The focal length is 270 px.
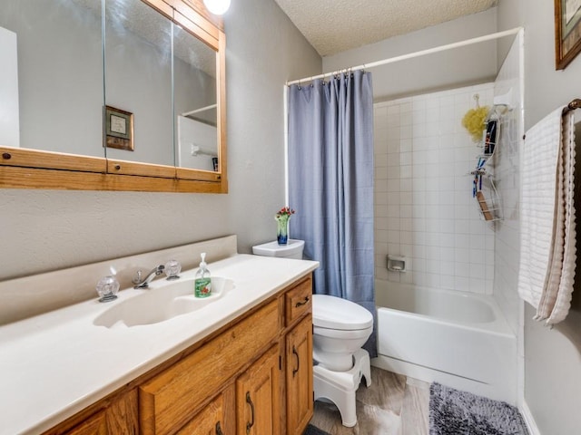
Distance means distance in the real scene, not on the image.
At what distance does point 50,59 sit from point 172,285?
804 millimetres

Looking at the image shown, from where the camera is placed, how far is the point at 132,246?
40.7 inches

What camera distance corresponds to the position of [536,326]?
1260 mm

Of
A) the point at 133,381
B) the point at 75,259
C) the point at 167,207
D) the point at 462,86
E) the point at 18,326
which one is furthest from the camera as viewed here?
the point at 462,86

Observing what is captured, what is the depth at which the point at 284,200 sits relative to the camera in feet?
6.71

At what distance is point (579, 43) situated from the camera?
85 centimetres

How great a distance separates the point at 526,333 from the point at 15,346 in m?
2.04

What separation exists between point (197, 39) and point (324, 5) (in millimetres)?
1196

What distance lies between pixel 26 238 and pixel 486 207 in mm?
2564

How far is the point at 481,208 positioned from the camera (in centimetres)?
204

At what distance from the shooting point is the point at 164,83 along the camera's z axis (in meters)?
1.13

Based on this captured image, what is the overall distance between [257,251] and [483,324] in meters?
1.46

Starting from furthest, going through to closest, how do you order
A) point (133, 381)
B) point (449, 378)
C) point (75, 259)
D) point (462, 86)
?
point (462, 86)
point (449, 378)
point (75, 259)
point (133, 381)

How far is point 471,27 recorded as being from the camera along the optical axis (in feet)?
7.02

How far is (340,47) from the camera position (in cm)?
252

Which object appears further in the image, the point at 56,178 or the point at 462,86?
the point at 462,86

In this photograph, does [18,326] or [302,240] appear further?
[302,240]

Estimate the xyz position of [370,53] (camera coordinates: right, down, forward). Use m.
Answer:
(0.75, -1.54, 2.50)

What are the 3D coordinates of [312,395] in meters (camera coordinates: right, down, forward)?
(0.11, 0.87, 1.30)

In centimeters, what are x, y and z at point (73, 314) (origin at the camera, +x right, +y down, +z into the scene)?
(-60, 27, 74)

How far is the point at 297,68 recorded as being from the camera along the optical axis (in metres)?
2.21

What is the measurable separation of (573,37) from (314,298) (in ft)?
5.36
